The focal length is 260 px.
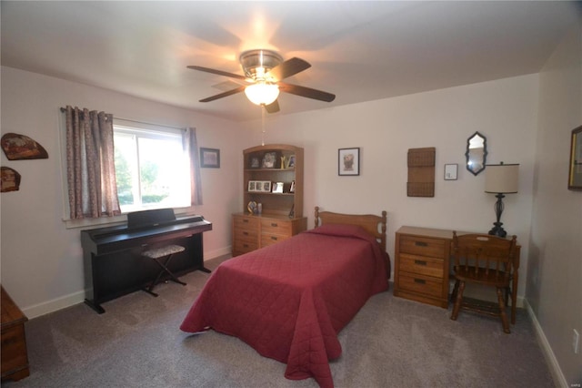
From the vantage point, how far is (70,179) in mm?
2680

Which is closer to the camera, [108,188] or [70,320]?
[70,320]

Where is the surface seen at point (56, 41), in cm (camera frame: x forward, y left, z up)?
(189, 170, 111)

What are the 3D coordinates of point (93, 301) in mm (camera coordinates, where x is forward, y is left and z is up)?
(2764, 2097, -1133)

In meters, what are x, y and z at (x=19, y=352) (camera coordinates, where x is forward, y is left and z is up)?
(1.78, 1.85, -1.08)

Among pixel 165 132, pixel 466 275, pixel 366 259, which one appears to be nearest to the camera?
pixel 466 275

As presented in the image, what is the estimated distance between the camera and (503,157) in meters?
2.72

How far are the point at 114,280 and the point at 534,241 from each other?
14.5 feet

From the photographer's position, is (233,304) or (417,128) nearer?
(233,304)

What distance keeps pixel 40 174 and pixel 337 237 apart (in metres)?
3.24

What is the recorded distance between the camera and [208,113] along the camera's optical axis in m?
4.09

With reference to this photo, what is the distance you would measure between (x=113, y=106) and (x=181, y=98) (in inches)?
29.9

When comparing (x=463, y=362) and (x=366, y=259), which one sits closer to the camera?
(x=463, y=362)

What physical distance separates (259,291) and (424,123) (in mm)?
2666

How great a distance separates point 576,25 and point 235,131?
13.5 feet

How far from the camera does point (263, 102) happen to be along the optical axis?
2.01 m

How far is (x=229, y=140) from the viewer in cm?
457

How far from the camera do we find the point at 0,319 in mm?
1763

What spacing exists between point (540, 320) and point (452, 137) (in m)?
1.88

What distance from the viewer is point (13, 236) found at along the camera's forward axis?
7.97ft

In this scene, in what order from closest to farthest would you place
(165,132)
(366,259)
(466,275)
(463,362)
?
(463,362) < (466,275) < (366,259) < (165,132)

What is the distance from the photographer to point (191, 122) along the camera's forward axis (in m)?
3.96

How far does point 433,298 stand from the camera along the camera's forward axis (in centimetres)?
275
